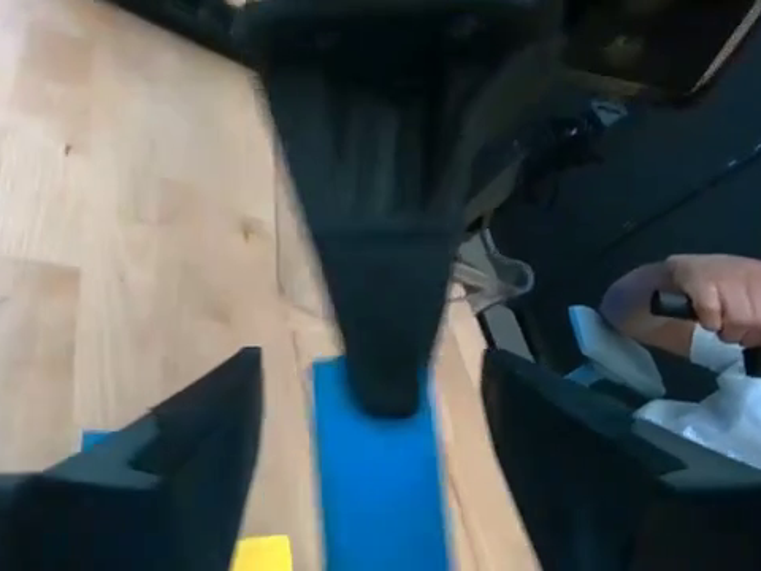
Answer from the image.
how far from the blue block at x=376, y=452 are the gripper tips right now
around 1.6 cm

